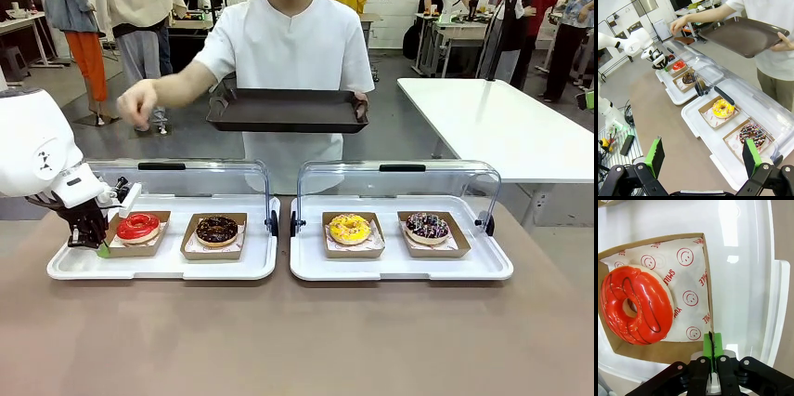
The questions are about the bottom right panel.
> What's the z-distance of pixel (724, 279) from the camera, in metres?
About 0.153 metres
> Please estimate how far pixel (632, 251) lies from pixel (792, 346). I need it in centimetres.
About 24.4 centimetres
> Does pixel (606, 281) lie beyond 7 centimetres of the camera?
Yes
